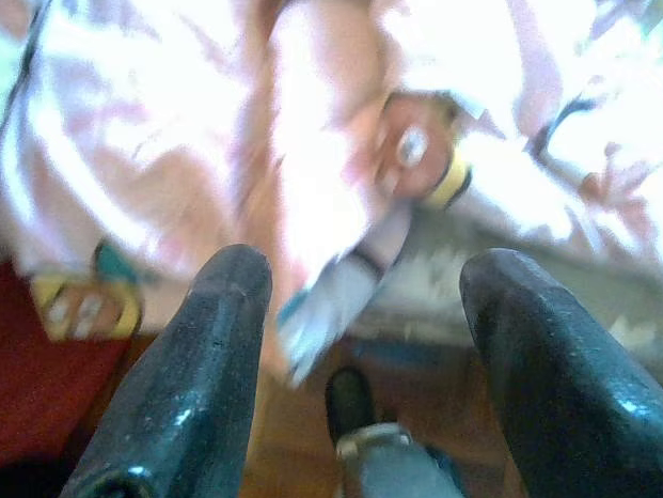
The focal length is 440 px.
Prompt: Please compare pixel <314, 315> and pixel <243, 249> and say which is nearer to the camera.
Response: Pixel <243, 249>.

Prompt: Please compare pixel <601, 354> and pixel <450, 84> and say which is nearer to the camera.
Response: Pixel <601, 354>.

Prompt: Please compare pixel <578, 261> and pixel <477, 74> and say which is nearer to the camera.
Response: Pixel <477, 74>.

Prompt: How far is pixel <243, 249> to pixel <477, 74>?
Response: 171 mm.

Prompt: Please compute the straight-line distance between pixel <450, 84> and pixel <578, 261>.
Response: 153 mm.

Prompt: What's the z-distance of pixel <626, 295> from the camera?
Response: 284 mm.

